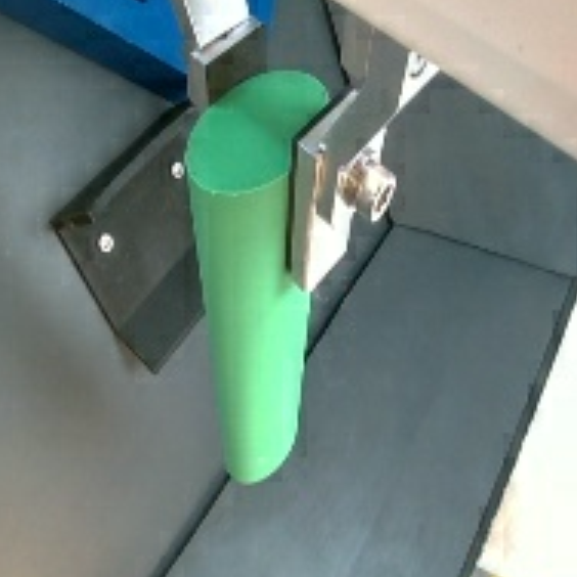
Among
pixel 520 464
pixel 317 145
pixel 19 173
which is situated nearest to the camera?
pixel 317 145

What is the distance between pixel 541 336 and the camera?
0.564 meters

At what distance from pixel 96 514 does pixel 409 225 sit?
41.9 centimetres

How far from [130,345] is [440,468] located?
0.309 meters

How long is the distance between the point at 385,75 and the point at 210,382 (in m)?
0.343

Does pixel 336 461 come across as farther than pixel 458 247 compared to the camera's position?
No

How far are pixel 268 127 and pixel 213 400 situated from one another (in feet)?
1.049

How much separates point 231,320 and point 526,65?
100mm

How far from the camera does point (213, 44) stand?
0.438 ft

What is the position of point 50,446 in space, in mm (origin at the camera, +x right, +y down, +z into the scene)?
(-170, 85, 326)

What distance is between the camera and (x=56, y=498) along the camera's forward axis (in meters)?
0.329

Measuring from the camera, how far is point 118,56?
33.0 cm

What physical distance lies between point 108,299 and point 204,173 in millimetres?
255

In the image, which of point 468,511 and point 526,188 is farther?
point 526,188

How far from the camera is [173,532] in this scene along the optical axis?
15.66 inches

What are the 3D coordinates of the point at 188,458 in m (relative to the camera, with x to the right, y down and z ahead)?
(-0.087, 0.111, 0.407)

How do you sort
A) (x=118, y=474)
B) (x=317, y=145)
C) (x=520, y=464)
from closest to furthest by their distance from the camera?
1. (x=317, y=145)
2. (x=118, y=474)
3. (x=520, y=464)

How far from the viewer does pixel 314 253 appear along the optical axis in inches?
4.97

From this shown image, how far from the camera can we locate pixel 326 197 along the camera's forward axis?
0.375 ft

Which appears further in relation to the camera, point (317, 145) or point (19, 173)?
point (19, 173)

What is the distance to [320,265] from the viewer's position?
0.132m

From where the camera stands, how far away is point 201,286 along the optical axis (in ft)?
1.241

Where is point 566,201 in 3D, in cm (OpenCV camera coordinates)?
(31.5, -7.4, 57.2)
